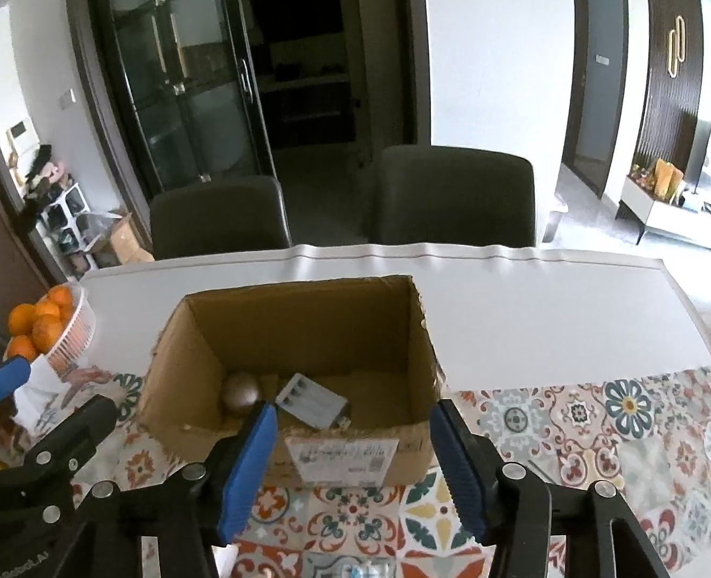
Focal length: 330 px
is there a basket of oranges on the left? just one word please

yes

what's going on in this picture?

a robot's black and blue grippers are in front of an open cardboard box on a table with a patterned cover, with chairs and a doorway behind it.

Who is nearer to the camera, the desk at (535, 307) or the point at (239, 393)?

The point at (239, 393) is in front.

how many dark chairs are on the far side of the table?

two chairs

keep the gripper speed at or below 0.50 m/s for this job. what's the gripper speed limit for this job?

0.50 m/s

